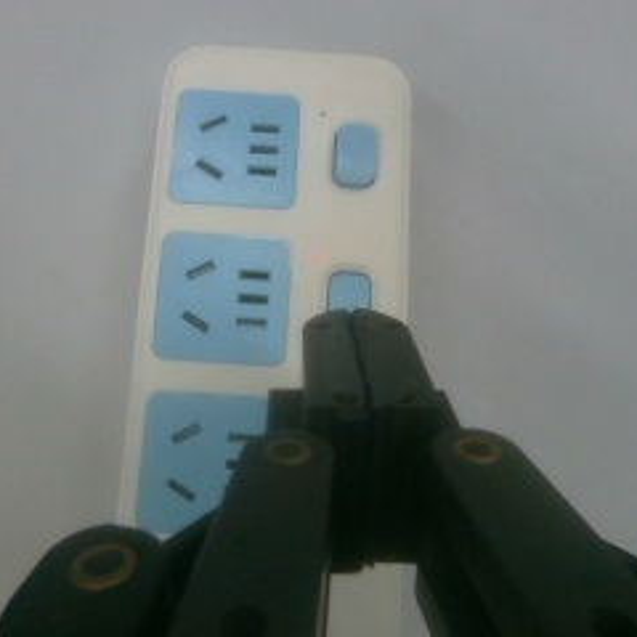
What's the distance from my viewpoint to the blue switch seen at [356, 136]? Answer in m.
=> 0.161m or so.
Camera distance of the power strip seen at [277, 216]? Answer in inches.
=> 6.1in from the camera.
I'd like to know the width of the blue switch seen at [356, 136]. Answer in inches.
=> 0.5in or so.
